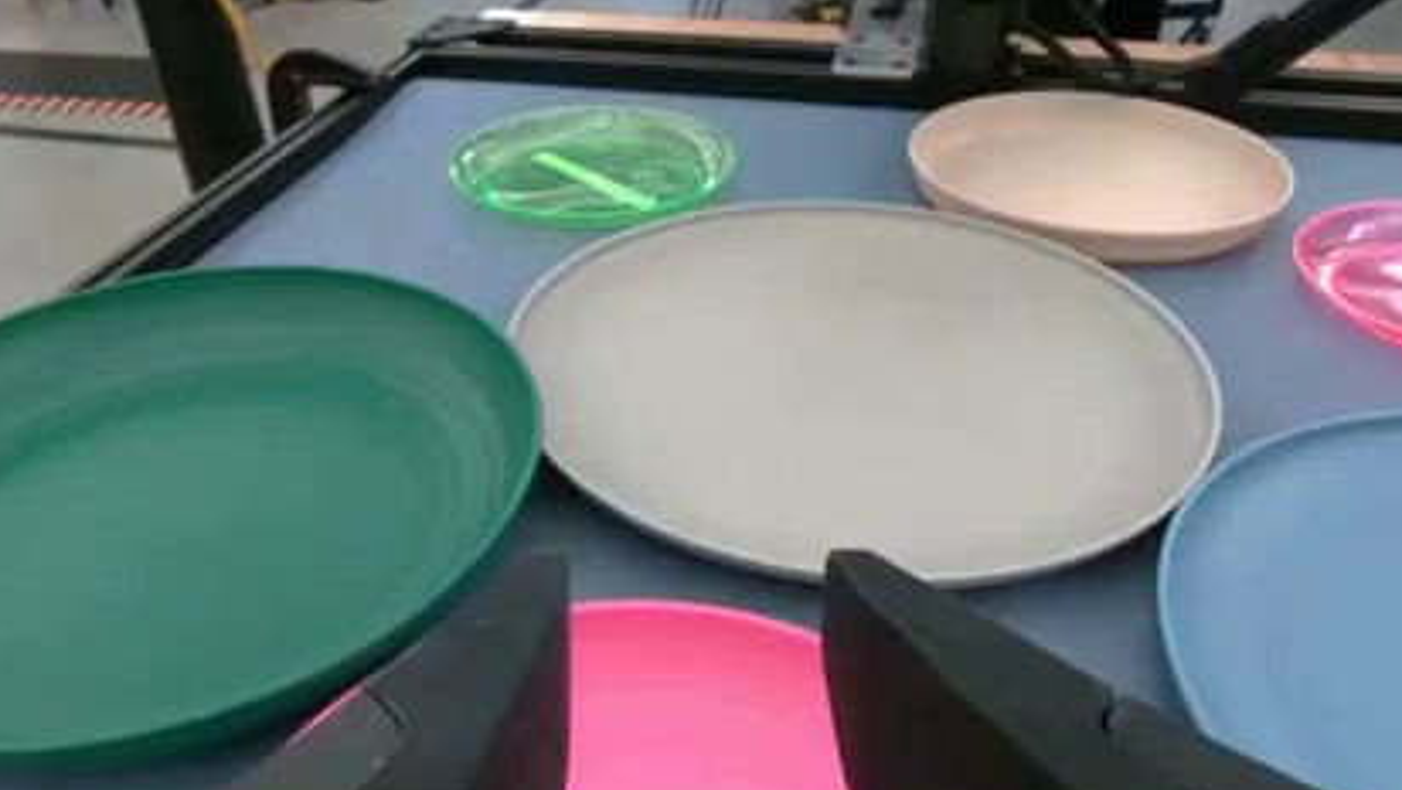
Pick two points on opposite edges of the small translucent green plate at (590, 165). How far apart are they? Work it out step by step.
Actual size ≈ 15.7 cm
Edges: (450, 166), (733, 166)
Size in pixels = 733 - 450 = 283 px
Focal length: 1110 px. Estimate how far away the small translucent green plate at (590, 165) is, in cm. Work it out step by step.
Distance = focal length × actual size / size in pixels = 1110 × 15.7 / 283 = 61.6 cm
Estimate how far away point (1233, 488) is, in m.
0.365
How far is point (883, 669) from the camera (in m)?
0.089
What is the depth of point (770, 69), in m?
0.726
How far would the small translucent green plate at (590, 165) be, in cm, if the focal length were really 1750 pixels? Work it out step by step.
Distance = focal length × actual size / size in pixels = 1750 × 15.7 / 283 = 97.1 cm
